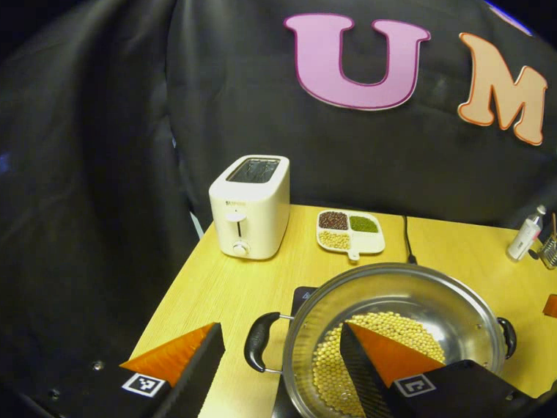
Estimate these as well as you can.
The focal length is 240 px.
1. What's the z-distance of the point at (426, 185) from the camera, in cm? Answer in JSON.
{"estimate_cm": 53.5}
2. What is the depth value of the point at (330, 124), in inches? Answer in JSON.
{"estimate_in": 20.0}
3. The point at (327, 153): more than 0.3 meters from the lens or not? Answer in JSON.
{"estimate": true}
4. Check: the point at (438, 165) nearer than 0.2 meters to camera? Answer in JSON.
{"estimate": false}
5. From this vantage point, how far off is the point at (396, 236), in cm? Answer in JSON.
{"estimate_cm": 53.2}
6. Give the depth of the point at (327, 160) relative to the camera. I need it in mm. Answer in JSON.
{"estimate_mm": 567}
